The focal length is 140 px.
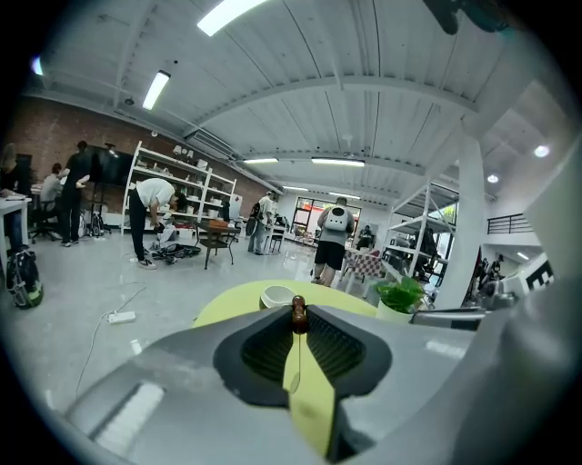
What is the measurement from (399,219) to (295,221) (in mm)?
3837

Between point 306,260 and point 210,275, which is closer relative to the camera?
point 210,275

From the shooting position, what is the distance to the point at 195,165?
2.980m

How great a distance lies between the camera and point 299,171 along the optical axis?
13.591 feet

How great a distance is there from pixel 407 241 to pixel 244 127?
414.6 centimetres

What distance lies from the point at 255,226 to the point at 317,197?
258.3 centimetres

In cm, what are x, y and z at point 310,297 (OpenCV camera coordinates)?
(6.4, 23.0, 46.7)

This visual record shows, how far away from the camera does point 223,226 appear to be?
2047 mm

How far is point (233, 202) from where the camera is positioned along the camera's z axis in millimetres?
4076

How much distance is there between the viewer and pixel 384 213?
4.174 meters

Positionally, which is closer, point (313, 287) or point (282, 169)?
point (313, 287)

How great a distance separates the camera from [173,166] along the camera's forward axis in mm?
2566

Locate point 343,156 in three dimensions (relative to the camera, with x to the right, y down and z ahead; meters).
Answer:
(1.091, -1.681, 2.635)

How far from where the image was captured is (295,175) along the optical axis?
4609mm

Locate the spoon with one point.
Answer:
[297,316]

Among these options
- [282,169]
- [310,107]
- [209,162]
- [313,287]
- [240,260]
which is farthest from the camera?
[282,169]

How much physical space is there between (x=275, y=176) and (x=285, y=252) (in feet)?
9.494

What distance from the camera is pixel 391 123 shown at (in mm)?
1391
